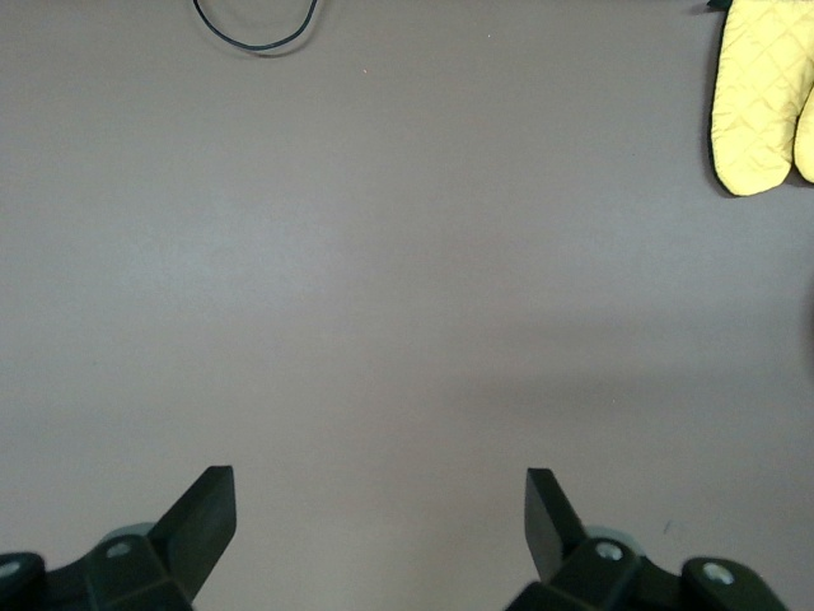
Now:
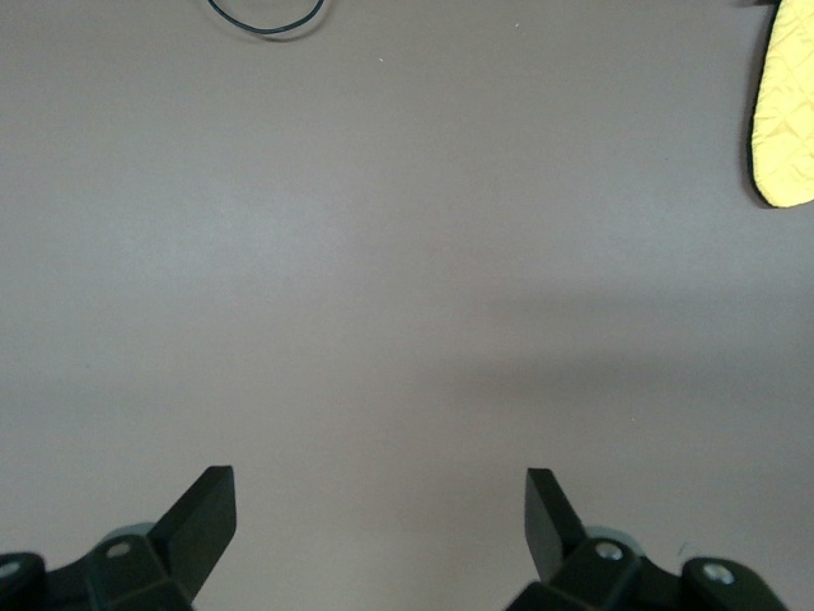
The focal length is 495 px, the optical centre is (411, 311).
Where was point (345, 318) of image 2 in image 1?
[337, 312]
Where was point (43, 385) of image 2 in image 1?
[52, 383]
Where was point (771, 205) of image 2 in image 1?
[733, 194]
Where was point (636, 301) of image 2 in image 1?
[611, 287]
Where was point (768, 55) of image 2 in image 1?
[721, 56]
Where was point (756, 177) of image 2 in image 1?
[717, 168]
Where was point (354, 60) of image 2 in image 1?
[339, 72]
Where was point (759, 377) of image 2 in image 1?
[732, 357]
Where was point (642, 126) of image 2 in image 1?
[610, 124]
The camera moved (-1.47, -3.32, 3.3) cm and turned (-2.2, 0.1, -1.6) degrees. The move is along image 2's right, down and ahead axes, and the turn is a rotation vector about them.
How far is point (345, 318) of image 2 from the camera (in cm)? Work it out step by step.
Same point in image 1: (337, 312)
Lens distortion: small
Without the rotation = (337, 312) rotated by (2.2, -0.1, 1.6) degrees = (336, 291)
Disparity in y = 291 − 318 = -27 px
Pixels from centre = 291 − 311 = -20 px
Depth = (focal length × move down − pixels from centre × move ahead) ÷ disparity = (495 × (-3.32) − (-20) × 3.3) ÷ (-27) = (-1643.4 − (-66)) ÷ (-27) = -1577.4 ÷ (-27) = 58.4 cm
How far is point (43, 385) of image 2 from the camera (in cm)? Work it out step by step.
Same point in image 1: (52, 383)
Lens distortion: small
Without the rotation = (52, 383) rotated by (2.2, -0.1, 1.6) degrees = (51, 354)
Disparity in y = 354 − 385 = -31 px
Pixels from centre = 354 − 311 = 43 px
Depth = (focal length × move down − pixels from centre × move ahead) ÷ disparity = (495 × (-3.32) − 43 × 3.3) ÷ (-31) = (-1643.4 − 141.9) ÷ (-31) = -1785.3 ÷ (-31) = 57.6 cm
